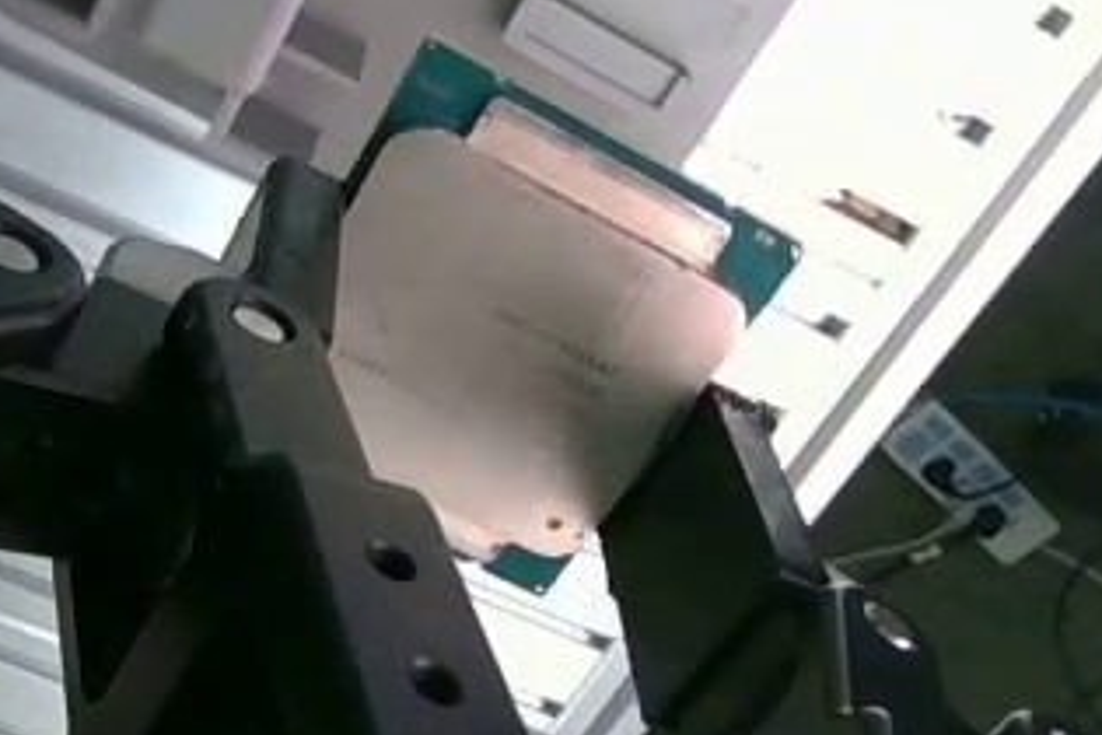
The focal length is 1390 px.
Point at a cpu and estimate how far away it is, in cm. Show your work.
Position in the image: (544, 327)
Endpoints: (343, 230), (673, 423)
Apparent size = sqrt((673 - 343)^2 + (423 - 230)^2) = 382 px
Physical size ≈ 4.3 cm
Distance = focal length * physical size / apparent size = 1390 * 4.3 / 382 = 15.6 cm
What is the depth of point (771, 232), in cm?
14.6
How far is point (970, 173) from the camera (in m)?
0.454
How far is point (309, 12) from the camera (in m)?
0.426
